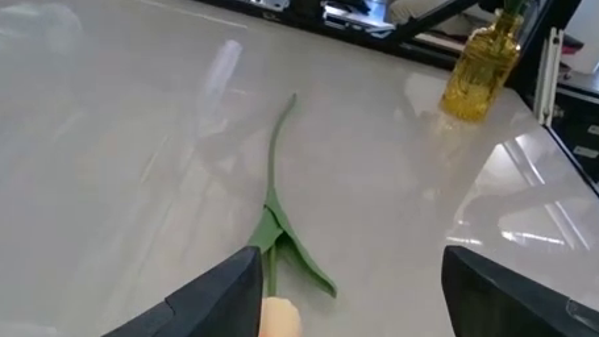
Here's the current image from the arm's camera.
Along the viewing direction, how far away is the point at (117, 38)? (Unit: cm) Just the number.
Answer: 50.2
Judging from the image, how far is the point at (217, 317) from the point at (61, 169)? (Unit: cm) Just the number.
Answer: 28.7
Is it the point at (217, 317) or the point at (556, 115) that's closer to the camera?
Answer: point at (217, 317)
